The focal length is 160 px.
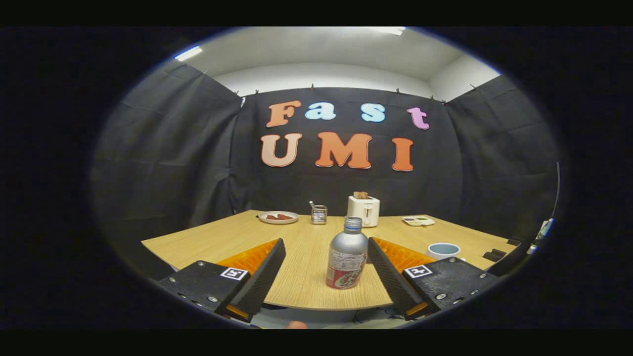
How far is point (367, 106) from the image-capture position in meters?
0.878

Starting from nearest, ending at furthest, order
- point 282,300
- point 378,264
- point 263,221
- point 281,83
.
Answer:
1. point 378,264
2. point 282,300
3. point 263,221
4. point 281,83

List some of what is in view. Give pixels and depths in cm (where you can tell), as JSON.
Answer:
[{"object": "small metal holder", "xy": [319, 214], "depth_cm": 73.8}, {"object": "wooden table", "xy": [306, 257]}, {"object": "flat white tray", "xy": [418, 220]}, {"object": "pale blue cup", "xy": [443, 251]}, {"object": "silver bottle", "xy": [347, 254], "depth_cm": 23.3}]

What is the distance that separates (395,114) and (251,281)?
1109 millimetres

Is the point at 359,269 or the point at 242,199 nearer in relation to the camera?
the point at 359,269

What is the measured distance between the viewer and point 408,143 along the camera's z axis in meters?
0.857

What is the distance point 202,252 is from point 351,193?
78.6 cm

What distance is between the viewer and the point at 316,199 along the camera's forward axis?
922 millimetres

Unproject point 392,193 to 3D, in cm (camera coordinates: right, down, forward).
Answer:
(42.8, 5.7, 87.5)

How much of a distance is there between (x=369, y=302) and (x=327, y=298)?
0.077 metres

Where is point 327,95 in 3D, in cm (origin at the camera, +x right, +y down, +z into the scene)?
(5.0, -66.3, 90.5)

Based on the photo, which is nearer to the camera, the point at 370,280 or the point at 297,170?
the point at 370,280

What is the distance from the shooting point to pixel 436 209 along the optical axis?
84.6 cm

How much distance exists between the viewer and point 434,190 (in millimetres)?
846

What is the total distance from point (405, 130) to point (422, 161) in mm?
248

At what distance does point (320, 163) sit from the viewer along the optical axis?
3.002 ft

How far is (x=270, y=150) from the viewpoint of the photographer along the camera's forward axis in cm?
94.8

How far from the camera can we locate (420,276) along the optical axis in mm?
64
